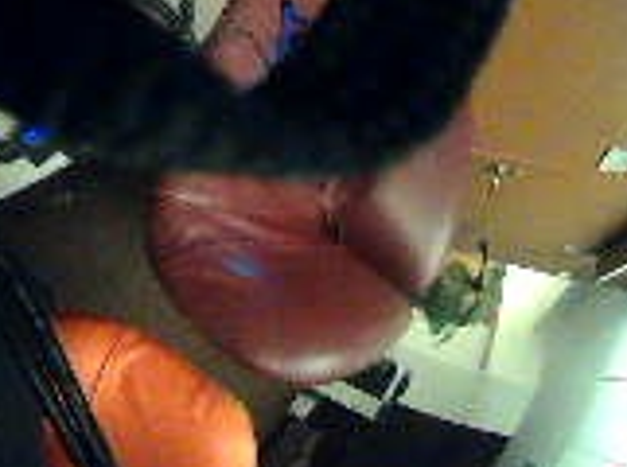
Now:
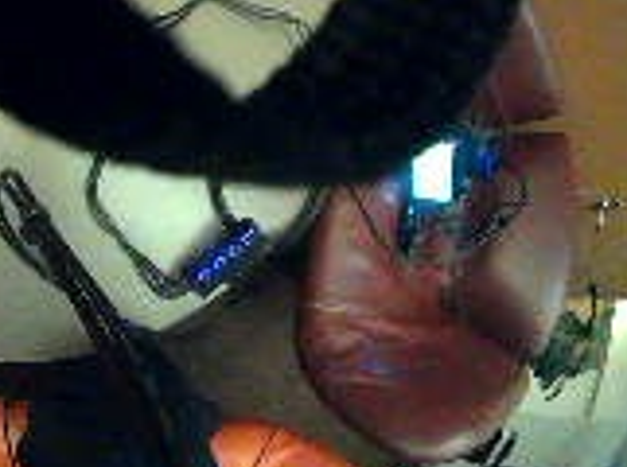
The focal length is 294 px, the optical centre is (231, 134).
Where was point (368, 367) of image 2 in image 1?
[224, 267]
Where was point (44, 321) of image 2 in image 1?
out of view
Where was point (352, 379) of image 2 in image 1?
[205, 277]
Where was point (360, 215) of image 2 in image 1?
hidden
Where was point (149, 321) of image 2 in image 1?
out of view
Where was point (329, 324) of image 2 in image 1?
[180, 216]
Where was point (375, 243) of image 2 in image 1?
hidden
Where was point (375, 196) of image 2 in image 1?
hidden
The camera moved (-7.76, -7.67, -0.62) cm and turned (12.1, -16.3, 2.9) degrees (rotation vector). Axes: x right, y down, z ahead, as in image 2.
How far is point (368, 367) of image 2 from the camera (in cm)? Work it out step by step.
Same point in image 1: (224, 267)
Lens distortion: too large to triangulate
Depth ≈ 27.3 cm
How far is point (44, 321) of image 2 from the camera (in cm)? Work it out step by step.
Same point in image 1: out of view, so can't triangulate
Depth ≈ 21.0 cm
